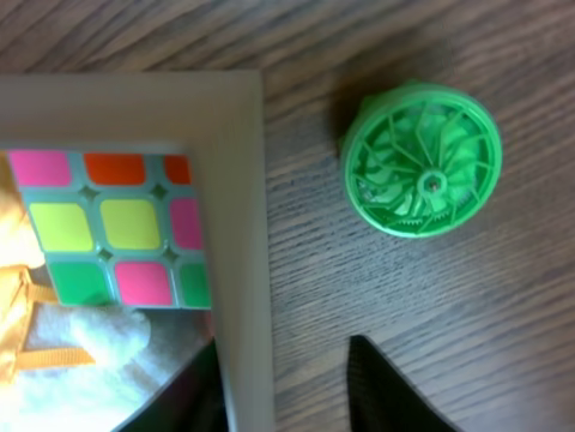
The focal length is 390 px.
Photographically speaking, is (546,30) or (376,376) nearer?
(376,376)

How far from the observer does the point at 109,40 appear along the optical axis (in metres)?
0.134

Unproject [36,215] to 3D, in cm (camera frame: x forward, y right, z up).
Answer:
(10.3, -6.8, 0.0)

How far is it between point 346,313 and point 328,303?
1.1cm

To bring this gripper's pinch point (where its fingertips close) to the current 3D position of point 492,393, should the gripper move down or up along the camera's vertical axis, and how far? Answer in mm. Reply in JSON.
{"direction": "down", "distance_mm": 58}

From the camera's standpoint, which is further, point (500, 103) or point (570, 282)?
point (570, 282)

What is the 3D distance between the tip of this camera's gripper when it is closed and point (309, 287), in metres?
0.083

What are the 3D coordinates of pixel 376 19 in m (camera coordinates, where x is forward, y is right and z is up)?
(0.129, 0.030, 0.065)

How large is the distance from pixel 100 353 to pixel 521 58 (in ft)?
0.558

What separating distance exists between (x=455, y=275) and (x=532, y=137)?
0.064 m

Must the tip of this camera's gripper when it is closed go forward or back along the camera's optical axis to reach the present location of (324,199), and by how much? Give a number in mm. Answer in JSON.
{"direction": "forward", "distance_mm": 63}

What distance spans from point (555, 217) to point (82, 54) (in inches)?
7.57

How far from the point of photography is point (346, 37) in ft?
0.432

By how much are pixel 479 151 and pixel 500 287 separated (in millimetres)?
79

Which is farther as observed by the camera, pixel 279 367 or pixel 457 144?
pixel 279 367

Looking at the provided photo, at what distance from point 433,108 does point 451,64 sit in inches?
1.13

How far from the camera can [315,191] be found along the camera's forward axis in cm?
15.6

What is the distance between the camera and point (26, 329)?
12.3cm

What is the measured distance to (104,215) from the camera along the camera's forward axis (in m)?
0.102

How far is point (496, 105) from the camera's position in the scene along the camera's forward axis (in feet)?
0.457

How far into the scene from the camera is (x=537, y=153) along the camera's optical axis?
146 millimetres

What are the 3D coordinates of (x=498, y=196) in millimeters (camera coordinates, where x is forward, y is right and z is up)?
(154, 84, 8)

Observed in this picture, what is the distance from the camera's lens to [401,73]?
0.446ft

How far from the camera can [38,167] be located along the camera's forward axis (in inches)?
3.83

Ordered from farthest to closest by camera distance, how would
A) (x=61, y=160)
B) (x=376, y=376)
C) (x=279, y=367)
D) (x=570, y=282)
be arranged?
1. (x=279, y=367)
2. (x=570, y=282)
3. (x=61, y=160)
4. (x=376, y=376)

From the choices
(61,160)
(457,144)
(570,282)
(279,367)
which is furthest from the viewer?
(279,367)

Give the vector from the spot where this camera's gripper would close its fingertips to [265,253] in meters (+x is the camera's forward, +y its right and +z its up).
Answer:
(0.069, -0.008, 0.019)
